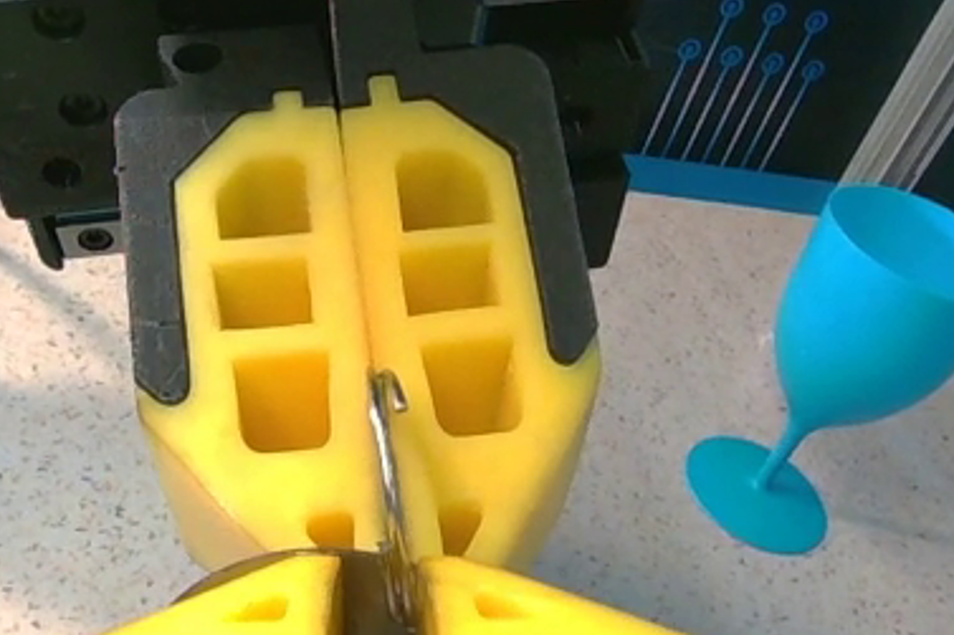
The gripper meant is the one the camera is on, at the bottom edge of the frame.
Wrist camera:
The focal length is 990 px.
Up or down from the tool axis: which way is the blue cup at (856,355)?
Down.
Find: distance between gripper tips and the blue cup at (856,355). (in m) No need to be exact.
0.38 m.
